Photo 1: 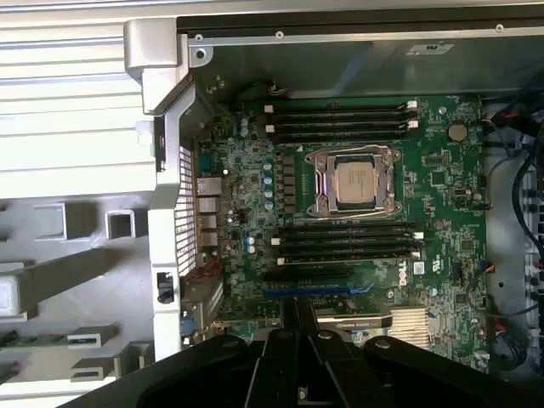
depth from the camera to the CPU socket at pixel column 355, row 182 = 349 millimeters
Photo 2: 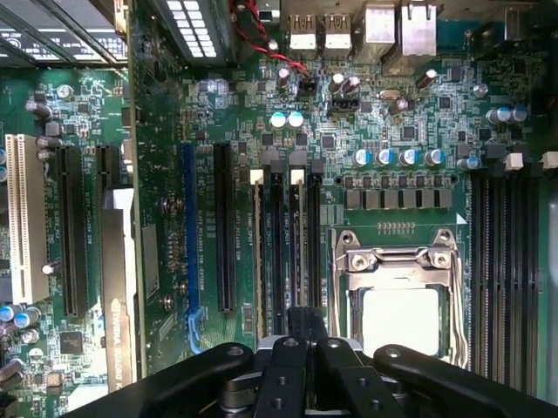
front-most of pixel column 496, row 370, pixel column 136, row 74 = pixel column 136, row 74
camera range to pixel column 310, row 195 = 185 millimeters
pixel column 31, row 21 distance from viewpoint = 138 millimeters
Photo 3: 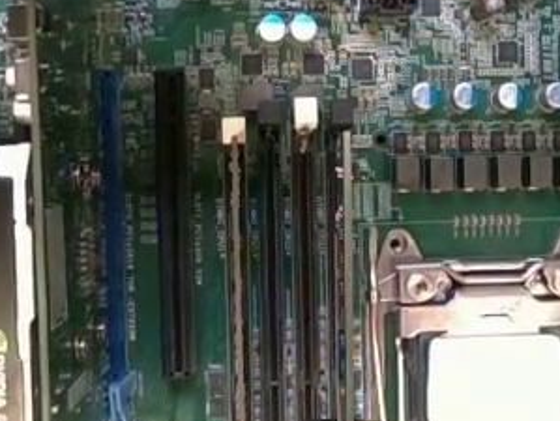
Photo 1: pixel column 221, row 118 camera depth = 356 millimeters
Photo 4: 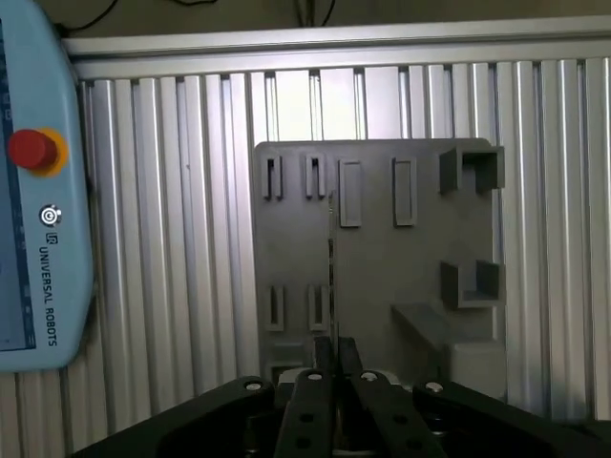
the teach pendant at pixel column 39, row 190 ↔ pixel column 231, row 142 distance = 156 millimeters
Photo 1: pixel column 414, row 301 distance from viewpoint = 359 millimeters
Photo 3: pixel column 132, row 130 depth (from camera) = 222 millimeters
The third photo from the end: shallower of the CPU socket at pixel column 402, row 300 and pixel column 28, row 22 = pixel column 28, row 22
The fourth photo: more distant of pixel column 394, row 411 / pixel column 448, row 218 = pixel column 448, row 218
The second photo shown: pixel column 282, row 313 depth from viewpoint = 189 millimeters
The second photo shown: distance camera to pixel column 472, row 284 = 196 millimeters
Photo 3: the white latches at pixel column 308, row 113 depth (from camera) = 206 millimeters
